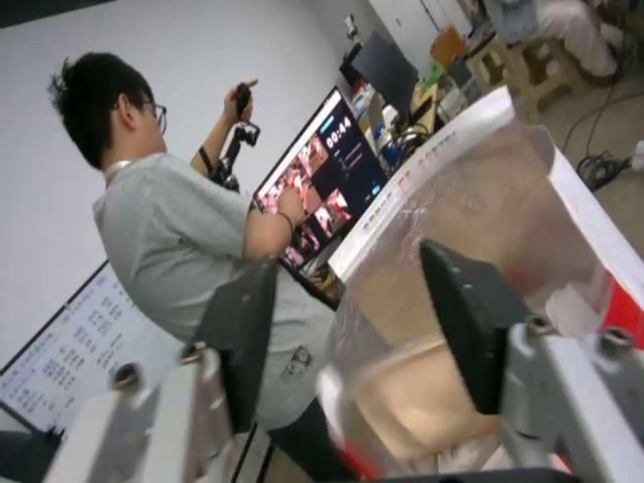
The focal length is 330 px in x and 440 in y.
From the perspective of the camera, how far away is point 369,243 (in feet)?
1.55

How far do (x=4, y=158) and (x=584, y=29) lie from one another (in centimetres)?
368.7

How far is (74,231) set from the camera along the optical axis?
2.17m

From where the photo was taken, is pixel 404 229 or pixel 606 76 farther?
pixel 606 76

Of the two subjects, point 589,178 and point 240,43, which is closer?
point 589,178

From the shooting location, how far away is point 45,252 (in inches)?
80.20

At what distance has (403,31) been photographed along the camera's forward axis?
4914 millimetres

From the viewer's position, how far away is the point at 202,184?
73.3 cm

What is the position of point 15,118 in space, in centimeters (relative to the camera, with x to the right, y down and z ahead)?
(-208.6, -64.0, 218.4)

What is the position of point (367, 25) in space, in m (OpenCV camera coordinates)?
(0.707, -2.593, 5.143)

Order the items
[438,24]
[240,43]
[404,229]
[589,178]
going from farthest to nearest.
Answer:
[438,24]
[240,43]
[589,178]
[404,229]

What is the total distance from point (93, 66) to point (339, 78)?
4.44 meters

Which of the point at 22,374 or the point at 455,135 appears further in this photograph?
the point at 22,374

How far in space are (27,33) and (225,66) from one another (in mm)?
1625

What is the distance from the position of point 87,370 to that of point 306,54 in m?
3.84

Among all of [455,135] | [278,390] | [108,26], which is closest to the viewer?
[455,135]

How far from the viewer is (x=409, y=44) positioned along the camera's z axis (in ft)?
16.29

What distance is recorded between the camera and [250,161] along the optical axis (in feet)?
10.72

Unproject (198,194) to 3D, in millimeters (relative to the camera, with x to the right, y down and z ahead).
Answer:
(-275, -82, 722)

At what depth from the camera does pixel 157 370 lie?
2.14 m

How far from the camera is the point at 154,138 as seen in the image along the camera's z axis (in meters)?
0.83

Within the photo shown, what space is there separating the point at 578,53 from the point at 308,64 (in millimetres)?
3207

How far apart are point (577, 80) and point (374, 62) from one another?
147.4cm
